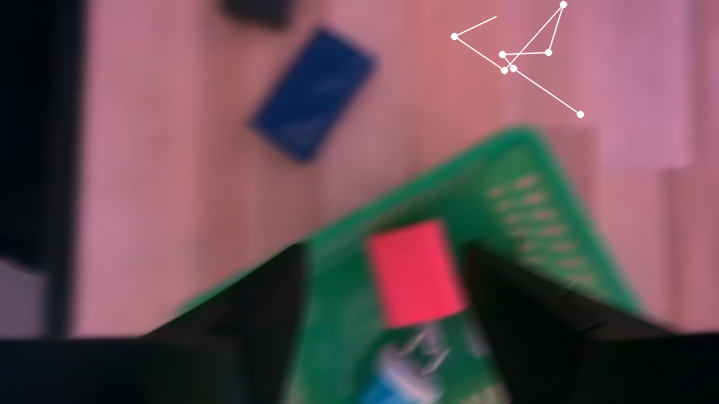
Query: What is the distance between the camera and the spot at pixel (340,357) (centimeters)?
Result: Roughly 19.7 cm from the viewpoint.
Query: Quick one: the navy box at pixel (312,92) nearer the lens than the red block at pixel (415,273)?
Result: no
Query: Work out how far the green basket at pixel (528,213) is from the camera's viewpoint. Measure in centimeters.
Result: Roughly 15.7 cm from the viewpoint.
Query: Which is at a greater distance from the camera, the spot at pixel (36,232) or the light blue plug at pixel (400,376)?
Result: The spot at pixel (36,232) is further.
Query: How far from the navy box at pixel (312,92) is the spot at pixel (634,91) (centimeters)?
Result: Close to 16.5 cm.
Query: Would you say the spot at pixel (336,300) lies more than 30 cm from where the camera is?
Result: no
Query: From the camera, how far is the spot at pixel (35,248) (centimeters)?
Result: The camera is 21.0 cm from the spot at pixel (35,248).
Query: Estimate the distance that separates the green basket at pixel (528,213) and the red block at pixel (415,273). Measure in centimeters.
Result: About 5.5 cm apart.
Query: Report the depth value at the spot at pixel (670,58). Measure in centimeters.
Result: I'd estimate 18.4 cm.
